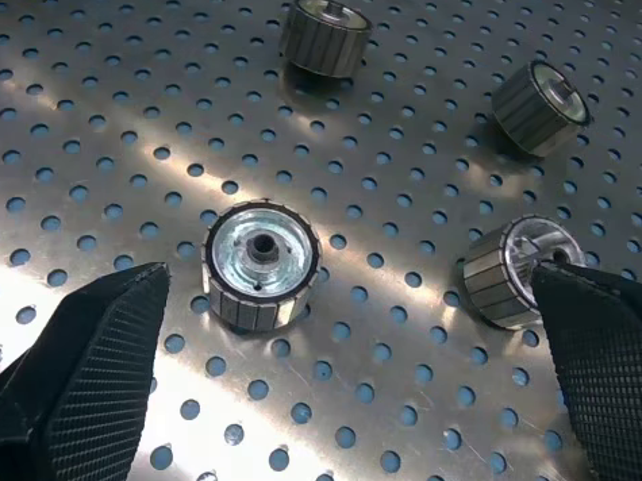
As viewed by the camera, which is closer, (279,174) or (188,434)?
(188,434)

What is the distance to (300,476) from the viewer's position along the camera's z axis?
6.70 inches

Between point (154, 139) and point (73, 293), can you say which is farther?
point (154, 139)

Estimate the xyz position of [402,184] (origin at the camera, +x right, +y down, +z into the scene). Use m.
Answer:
(0.035, -0.025, 0.235)

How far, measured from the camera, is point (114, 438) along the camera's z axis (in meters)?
0.074

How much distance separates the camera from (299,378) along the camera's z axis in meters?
0.184

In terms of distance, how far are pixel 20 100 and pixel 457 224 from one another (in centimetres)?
19.0

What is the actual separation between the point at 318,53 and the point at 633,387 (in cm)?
19.5

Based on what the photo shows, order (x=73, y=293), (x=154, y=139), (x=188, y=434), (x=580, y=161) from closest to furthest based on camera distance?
1. (x=73, y=293)
2. (x=188, y=434)
3. (x=154, y=139)
4. (x=580, y=161)

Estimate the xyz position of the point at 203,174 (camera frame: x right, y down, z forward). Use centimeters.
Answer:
(-4.8, -2.7, 21.5)

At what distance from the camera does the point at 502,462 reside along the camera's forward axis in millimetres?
188

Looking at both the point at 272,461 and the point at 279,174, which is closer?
the point at 272,461

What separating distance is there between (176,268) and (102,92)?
90mm

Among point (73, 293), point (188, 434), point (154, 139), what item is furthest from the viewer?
point (154, 139)

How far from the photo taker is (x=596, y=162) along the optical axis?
0.268 metres

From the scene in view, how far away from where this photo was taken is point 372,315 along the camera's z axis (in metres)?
0.202

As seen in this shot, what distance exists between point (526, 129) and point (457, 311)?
3.57 inches

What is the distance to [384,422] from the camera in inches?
7.26

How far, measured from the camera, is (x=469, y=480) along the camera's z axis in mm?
182

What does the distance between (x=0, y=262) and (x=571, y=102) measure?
0.799 feet

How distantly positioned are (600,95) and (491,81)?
0.065 metres

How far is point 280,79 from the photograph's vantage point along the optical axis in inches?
9.81

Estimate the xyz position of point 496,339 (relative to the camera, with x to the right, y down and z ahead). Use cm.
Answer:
(6.6, 3.7, 20.9)
